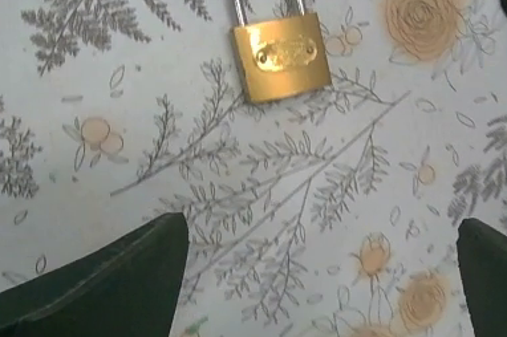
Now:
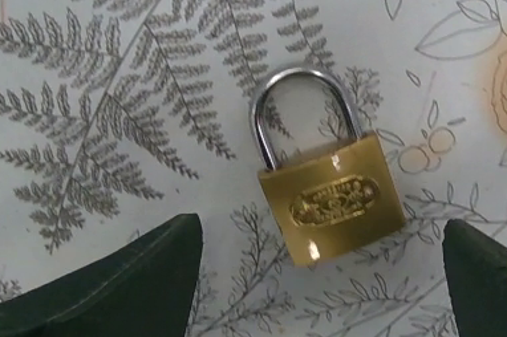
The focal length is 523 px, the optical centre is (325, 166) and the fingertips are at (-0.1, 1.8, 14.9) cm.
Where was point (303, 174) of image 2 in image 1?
[265, 30]
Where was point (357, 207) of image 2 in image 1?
[301, 60]
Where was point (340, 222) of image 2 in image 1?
[289, 69]
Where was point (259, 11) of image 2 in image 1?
out of view
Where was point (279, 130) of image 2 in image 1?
[245, 5]
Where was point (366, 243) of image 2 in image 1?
[304, 94]
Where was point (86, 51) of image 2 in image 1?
out of view
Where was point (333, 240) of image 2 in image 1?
[282, 84]
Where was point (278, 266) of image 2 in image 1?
[231, 114]
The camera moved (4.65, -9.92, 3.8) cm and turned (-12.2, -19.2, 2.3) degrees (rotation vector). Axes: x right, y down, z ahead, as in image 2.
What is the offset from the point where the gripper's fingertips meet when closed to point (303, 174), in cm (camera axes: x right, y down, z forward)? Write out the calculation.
Same point in image 1: (265, 30)
Lens distortion: small
Corrected for the turn = (265, 30) rotated by (12.2, 19.2, -2.3) degrees = (437, -103)
Shift in y = -103 - 174 = -277 px
Pixels from centre = -103 - 166 = -269 px
Depth = (focal length * move down - pixels from centre * move ahead) / shift = (523 * (-9.92) - (-269) * 3.8) / (-277) = (-5188.16 - (-1022.2)) / (-277) = -4165.96 / (-277) = 15.0 cm
Right of the camera = (x - centre x) * depth / focal length = (303 - 325) * 15.0 / 523 = -0.6 cm
Down from the camera = (y - centre y) * depth / focal length = (174 - 166) * 15.0 / 523 = 0.2 cm
Offset = (right, down, depth) - fingertips = (-0.6, 0.2, 15.0) - (-0.1, 1.8, 14.9) = (-0.5, -1.6, 0.1) cm
If I closed now, would that point be between the fingertips? maybe
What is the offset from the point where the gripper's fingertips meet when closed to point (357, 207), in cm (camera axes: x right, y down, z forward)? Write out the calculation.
Same point in image 1: (301, 60)
Lens distortion: small
Corrected for the turn = (301, 60) rotated by (12.2, 19.2, -2.3) degrees = (479, -74)
Shift in y = -74 - 207 = -281 px
Pixels from centre = -74 - 166 = -240 px
Depth = (focal length * move down - pixels from centre * move ahead) / shift = (523 * (-9.92) - (-240) * 3.8) / (-281) = (-5188.16 - (-912)) / (-281) = -4276.16 / (-281) = 15.2 cm
Right of the camera = (x - centre x) * depth / focal length = (357 - 325) * 15.2 / 523 = 0.9 cm
Down from the camera = (y - centre y) * depth / focal length = (207 - 166) * 15.2 / 523 = 1.2 cm
Offset = (right, down, depth) - fingertips = (0.9, 1.2, 15.2) - (-0.1, 1.8, 14.9) = (1.0, -0.6, 0.3) cm
If I closed now, would that point be between the fingertips? maybe
